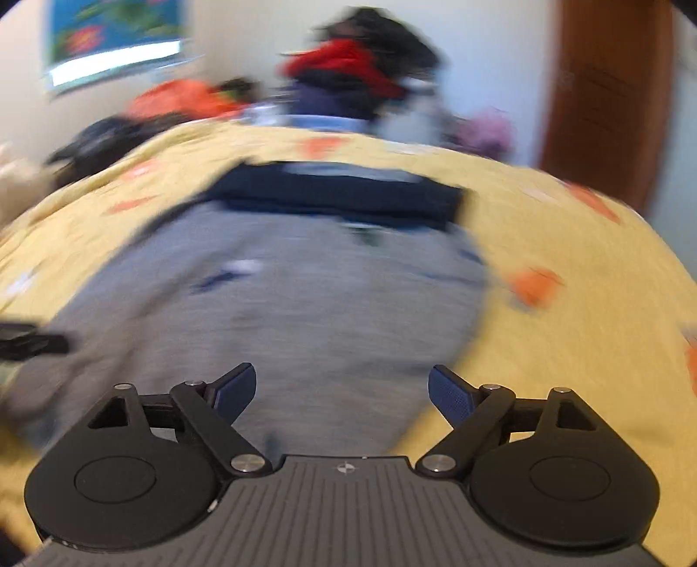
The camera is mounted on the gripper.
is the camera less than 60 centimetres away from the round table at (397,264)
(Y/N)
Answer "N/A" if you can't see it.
N/A
What's the range from the camera to the spot at (296,341) in centimetres?
Roughly 22.8 centimetres
Quick one: the spot at (253,142) nearer the lens than the spot at (440,344)? (Y/N)
N
